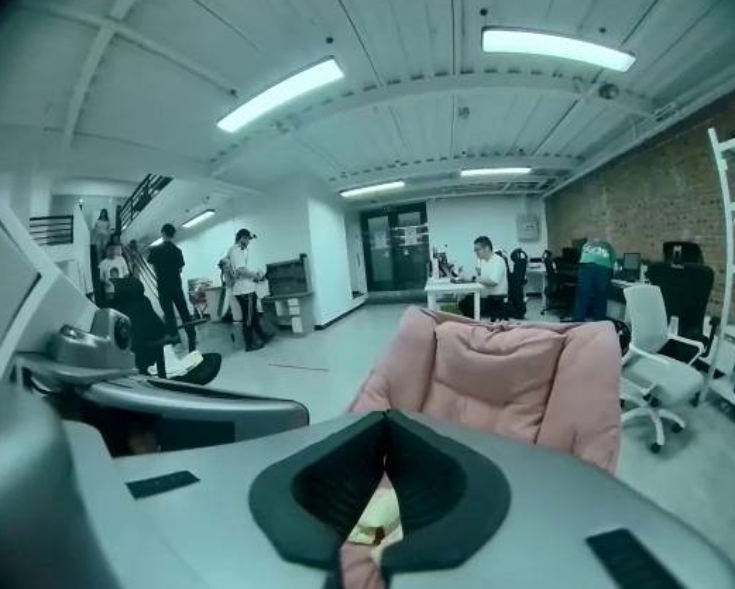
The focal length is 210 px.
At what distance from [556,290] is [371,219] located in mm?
4245

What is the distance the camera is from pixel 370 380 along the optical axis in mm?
621

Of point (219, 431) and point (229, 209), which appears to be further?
point (229, 209)

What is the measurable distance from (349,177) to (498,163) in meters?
2.80

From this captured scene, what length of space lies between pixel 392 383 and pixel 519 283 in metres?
2.24

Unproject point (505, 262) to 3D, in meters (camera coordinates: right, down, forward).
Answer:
(1.652, -0.409, 2.255)

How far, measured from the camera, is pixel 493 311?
2168mm

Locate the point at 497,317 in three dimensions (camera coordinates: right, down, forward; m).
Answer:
(1.466, 0.248, 2.152)

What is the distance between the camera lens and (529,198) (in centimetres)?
399.8

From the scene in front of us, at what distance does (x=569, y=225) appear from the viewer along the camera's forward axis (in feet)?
10.13

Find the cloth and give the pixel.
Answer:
(374, 519)

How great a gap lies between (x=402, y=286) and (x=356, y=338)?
2414 millimetres

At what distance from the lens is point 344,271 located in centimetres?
462.3

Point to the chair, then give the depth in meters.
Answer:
[504,370], 0.466 meters

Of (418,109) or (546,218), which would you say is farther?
(546,218)

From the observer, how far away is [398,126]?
2.45 meters

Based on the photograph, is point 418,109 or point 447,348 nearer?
point 447,348

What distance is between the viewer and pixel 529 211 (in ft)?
13.22

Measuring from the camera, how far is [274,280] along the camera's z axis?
373.5 centimetres
